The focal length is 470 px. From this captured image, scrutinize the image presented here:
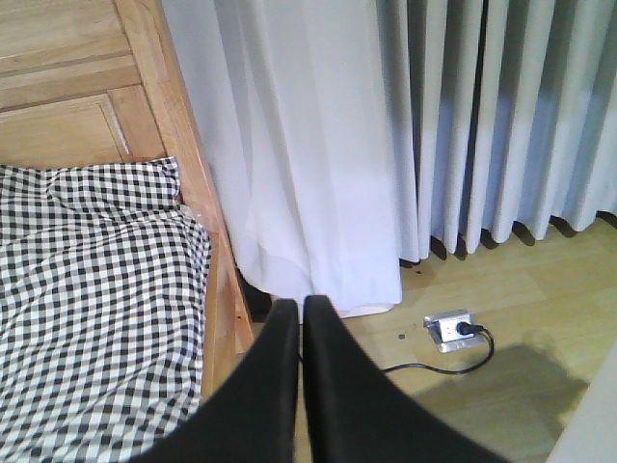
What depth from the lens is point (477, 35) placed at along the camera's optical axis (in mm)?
1082

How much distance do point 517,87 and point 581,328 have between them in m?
0.622

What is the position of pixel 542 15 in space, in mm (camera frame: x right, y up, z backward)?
(551, 443, -1099)

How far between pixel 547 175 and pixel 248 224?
0.838 m

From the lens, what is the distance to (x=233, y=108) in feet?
3.380

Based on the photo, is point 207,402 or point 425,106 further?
point 425,106

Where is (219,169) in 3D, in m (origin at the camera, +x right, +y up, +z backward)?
(-0.177, 0.093, -1.066)

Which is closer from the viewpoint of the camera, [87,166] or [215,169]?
[87,166]

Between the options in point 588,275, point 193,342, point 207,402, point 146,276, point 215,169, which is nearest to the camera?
point 207,402

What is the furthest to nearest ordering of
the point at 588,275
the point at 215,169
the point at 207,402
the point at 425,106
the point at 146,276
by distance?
the point at 588,275 → the point at 425,106 → the point at 215,169 → the point at 146,276 → the point at 207,402

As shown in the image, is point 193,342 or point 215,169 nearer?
point 193,342

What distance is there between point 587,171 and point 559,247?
0.243 metres

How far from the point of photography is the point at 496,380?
1130 mm

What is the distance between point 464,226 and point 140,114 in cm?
96.8

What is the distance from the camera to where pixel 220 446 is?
0.061m

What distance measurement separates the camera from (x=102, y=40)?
0.814 metres

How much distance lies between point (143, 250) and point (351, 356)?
75.3 cm

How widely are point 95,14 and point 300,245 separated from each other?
62.6 centimetres

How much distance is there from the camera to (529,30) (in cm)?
111.0

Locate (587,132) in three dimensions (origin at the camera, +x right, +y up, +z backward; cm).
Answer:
(78.0, 21.2, -131.1)

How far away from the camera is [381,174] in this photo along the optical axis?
43.40 inches

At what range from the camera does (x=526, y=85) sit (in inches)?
46.53

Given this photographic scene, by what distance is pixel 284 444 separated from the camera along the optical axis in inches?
2.44
